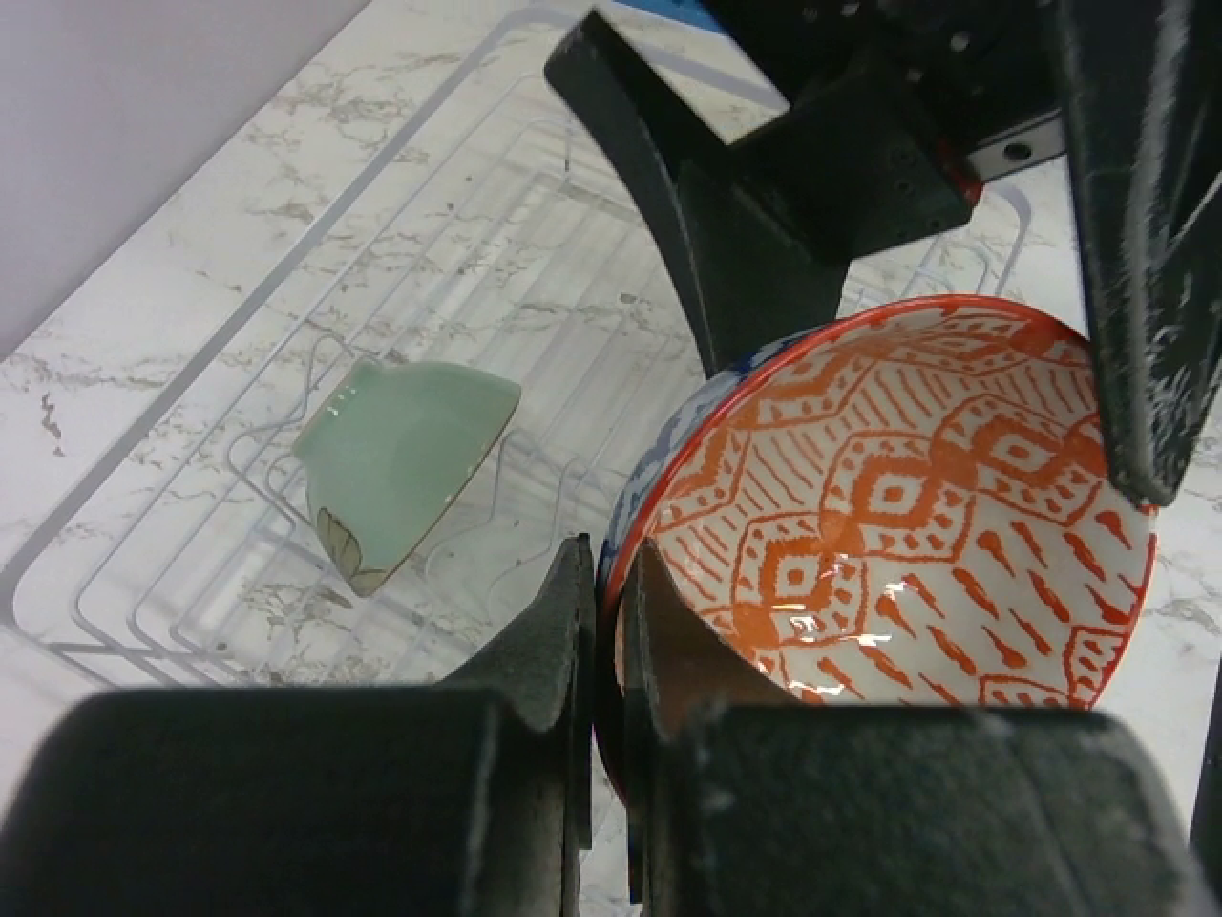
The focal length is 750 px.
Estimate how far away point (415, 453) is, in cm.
30.2
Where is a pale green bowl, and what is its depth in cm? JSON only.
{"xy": [401, 438], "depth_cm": 30.5}
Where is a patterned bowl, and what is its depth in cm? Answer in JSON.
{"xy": [881, 505], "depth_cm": 17.0}
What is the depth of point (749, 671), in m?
0.078
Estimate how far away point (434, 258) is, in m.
0.492
